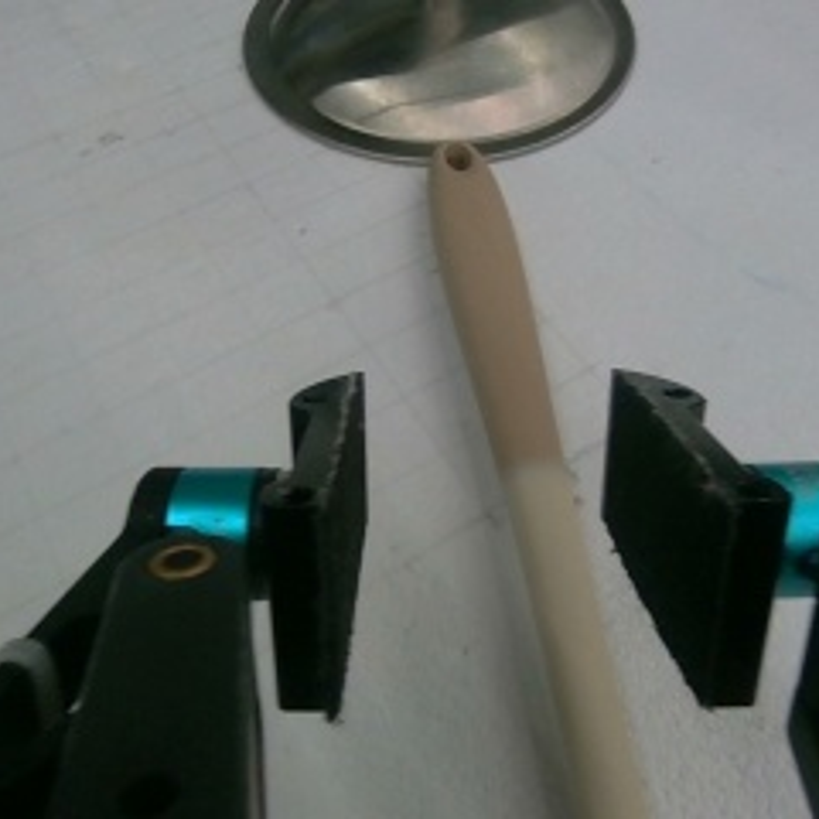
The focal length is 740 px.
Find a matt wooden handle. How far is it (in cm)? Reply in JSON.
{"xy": [479, 264], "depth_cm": 21.0}
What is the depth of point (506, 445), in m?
0.181
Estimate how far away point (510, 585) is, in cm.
17.4
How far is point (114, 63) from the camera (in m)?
0.277
